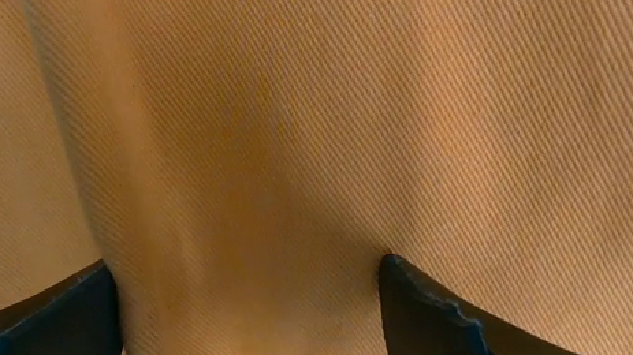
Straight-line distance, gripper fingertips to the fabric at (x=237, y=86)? 5.0 centimeters.
